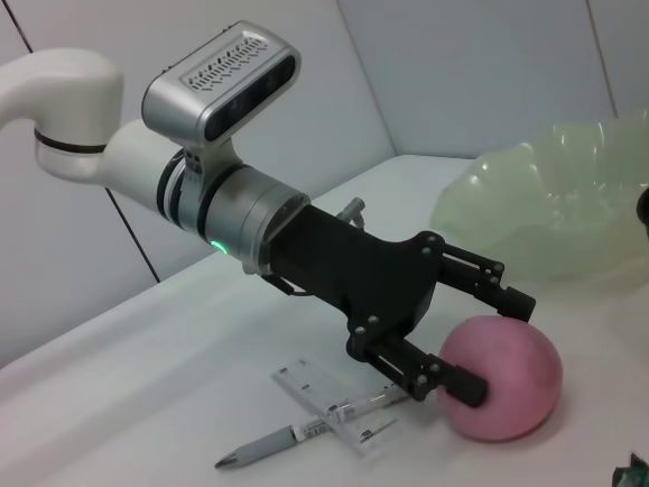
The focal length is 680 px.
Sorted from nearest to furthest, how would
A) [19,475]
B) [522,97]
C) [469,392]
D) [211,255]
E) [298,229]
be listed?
[469,392], [298,229], [19,475], [522,97], [211,255]

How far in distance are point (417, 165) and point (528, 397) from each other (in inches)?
22.52

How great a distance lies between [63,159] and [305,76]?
0.499 metres

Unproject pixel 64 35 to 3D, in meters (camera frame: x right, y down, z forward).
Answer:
(-0.299, -0.239, 0.788)

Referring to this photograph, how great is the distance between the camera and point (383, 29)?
33.56 inches

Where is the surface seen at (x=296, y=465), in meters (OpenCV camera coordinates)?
(-0.017, 0.135, 0.413)

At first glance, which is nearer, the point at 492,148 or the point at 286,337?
the point at 286,337

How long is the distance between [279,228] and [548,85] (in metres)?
0.387

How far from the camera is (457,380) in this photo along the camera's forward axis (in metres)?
0.352

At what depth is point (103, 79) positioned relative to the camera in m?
0.465

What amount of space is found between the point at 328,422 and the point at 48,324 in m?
0.525

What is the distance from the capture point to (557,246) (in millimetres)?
456

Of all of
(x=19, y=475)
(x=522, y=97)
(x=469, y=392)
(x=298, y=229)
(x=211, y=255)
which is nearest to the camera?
(x=469, y=392)

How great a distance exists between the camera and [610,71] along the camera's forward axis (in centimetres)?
59.2

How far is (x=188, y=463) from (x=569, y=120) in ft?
1.540

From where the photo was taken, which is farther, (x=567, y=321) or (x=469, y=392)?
(x=567, y=321)

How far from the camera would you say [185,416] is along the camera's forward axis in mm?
519

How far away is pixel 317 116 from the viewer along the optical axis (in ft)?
3.064

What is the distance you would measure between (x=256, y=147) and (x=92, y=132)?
17.51 inches

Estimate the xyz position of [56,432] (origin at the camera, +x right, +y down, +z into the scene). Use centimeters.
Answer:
(-22.8, 16.1, 58.1)

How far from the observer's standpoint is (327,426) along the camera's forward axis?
0.432 metres

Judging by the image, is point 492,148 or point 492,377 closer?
point 492,377

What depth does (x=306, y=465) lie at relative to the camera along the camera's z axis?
0.410m
